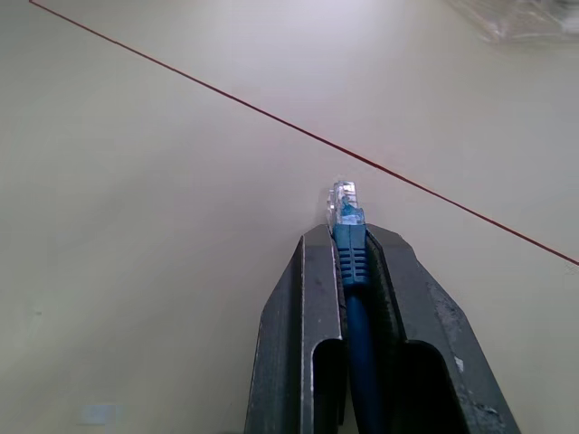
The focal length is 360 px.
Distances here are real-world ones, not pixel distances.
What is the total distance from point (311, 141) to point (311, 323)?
3.39 inches

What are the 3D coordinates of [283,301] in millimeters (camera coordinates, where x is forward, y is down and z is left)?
(69, 16, 0)

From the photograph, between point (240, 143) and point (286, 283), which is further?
point (240, 143)

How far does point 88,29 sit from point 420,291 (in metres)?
0.183

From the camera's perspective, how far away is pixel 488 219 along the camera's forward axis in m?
0.118

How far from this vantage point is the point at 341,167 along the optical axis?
128mm

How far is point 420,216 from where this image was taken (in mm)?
118

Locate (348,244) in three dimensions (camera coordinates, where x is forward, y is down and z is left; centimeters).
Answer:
(8.7, 0.7, -1.6)

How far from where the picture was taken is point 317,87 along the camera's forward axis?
0.490 feet

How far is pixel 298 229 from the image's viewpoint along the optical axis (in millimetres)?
114

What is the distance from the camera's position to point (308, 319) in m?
0.062

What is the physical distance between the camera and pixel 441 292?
0.071 m

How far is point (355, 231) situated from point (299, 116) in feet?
0.221

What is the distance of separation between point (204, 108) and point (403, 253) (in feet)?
0.330

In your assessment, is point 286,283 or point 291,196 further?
point 291,196

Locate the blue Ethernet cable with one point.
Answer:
(359, 308)

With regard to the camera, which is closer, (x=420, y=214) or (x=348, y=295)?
(x=348, y=295)

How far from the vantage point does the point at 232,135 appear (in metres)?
0.134
